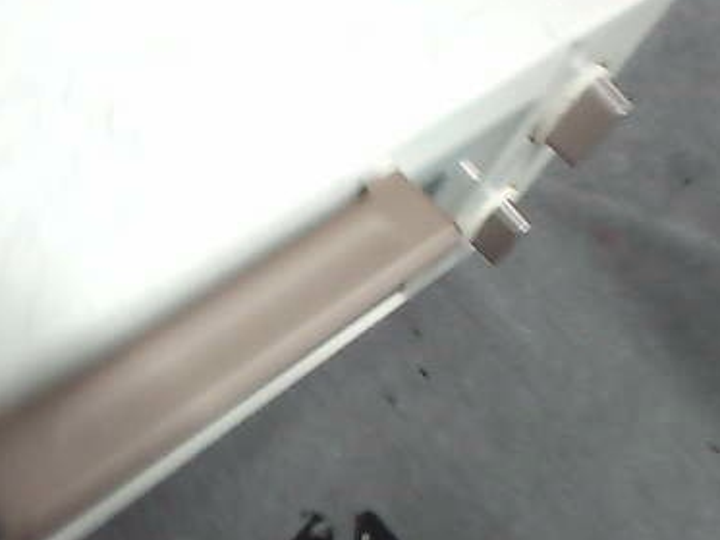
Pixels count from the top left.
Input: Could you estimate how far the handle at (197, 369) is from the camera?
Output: 0.190 metres
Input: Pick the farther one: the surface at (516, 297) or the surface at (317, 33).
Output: the surface at (516, 297)
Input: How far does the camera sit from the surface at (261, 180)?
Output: 0.206 metres
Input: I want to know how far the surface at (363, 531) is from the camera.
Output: 0.120 metres
